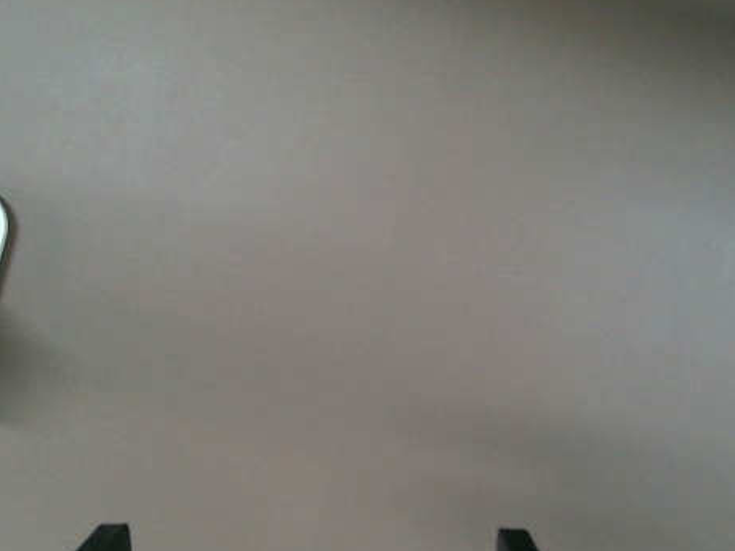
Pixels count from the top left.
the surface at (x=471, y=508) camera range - 22.4 inches
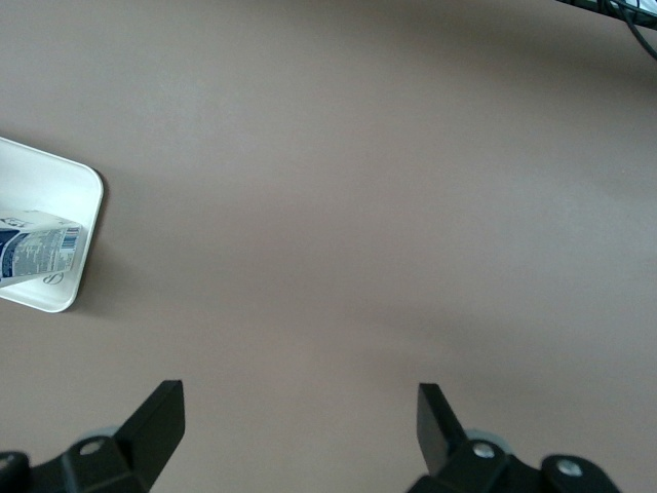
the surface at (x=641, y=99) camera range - 21.1 inches
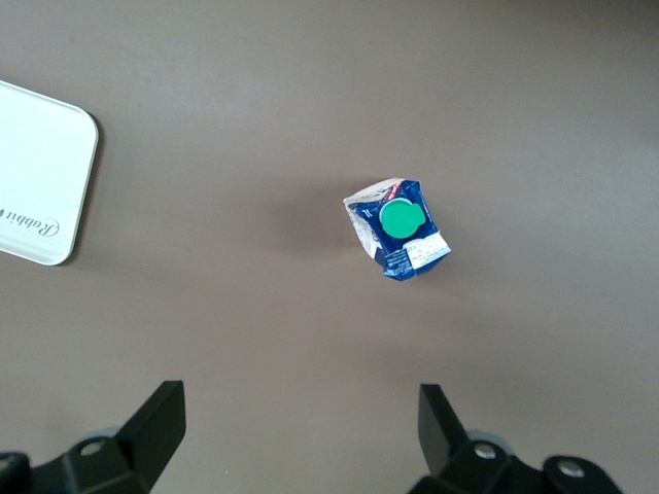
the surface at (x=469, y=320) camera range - 21.5 inches
